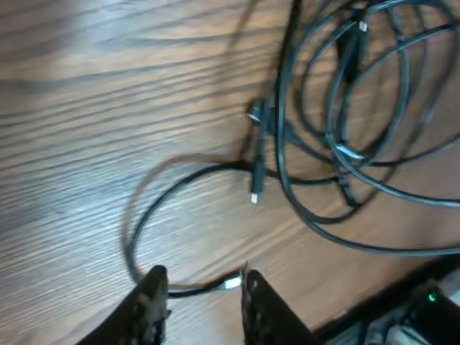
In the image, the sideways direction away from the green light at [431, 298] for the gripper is left.
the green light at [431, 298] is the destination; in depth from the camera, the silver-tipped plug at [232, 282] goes farther
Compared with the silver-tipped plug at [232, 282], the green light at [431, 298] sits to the right in the photo.
